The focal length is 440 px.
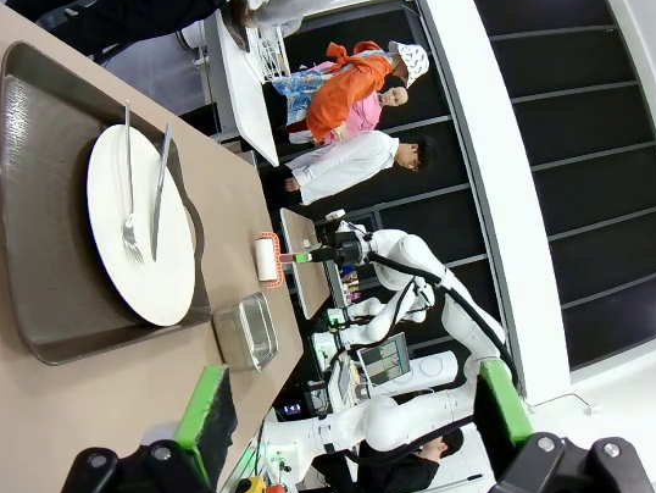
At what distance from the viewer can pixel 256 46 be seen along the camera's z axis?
5.681ft

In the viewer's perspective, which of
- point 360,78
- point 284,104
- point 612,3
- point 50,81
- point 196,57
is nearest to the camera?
point 50,81

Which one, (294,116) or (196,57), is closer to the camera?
(294,116)

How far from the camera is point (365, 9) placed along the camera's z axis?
4705 millimetres

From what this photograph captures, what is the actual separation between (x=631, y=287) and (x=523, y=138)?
218.8cm

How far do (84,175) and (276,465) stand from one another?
37.88 inches

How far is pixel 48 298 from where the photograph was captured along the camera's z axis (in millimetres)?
338

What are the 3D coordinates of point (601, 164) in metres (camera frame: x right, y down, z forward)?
(3.104, -0.948, 4.324)

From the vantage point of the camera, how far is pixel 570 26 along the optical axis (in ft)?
14.157

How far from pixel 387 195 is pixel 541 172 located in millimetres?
1743

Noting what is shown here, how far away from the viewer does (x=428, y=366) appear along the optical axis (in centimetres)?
409.5

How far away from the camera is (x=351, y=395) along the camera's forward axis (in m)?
2.753

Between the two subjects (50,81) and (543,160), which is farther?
(543,160)

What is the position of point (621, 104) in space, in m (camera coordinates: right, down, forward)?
(3.454, -1.702, 4.262)

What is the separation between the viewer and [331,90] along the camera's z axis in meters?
2.016

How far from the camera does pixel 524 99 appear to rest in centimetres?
440.0

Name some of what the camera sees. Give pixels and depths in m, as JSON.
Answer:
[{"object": "roller", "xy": [265, 258], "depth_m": 1.066}, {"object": "table", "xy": [10, 438], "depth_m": 0.245}, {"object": "tray", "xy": [33, 134], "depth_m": 0.356}]

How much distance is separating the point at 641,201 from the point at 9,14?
5.639 m
